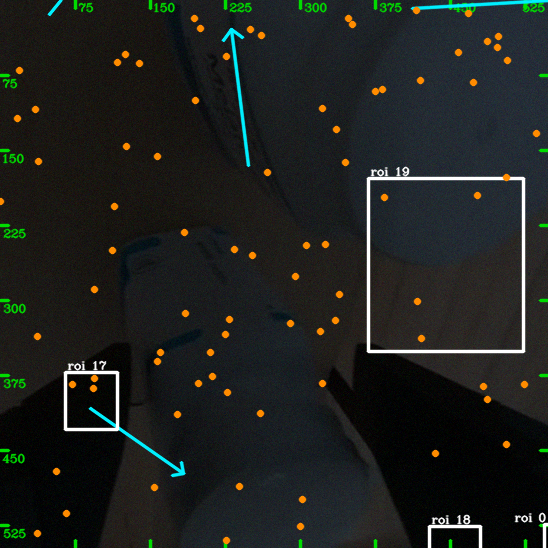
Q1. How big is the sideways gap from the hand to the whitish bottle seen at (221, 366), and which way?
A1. 0.7 centimetres left

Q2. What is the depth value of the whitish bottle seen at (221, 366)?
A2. 9.6 centimetres

